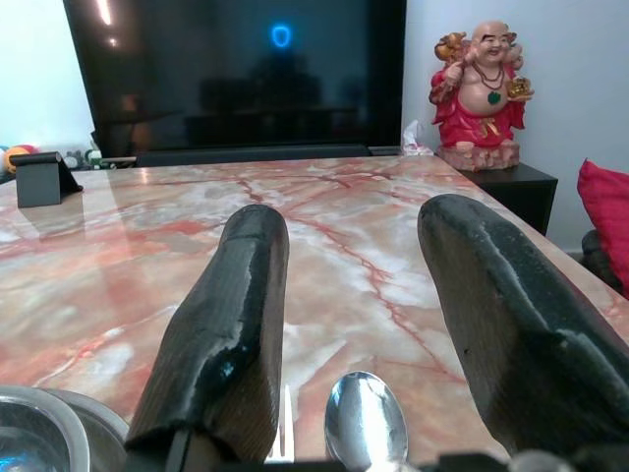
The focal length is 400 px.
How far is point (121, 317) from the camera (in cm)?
32.3
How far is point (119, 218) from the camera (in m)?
0.552
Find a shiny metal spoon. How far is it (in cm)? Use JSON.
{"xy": [364, 418], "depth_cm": 19.5}
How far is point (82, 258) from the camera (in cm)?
43.4
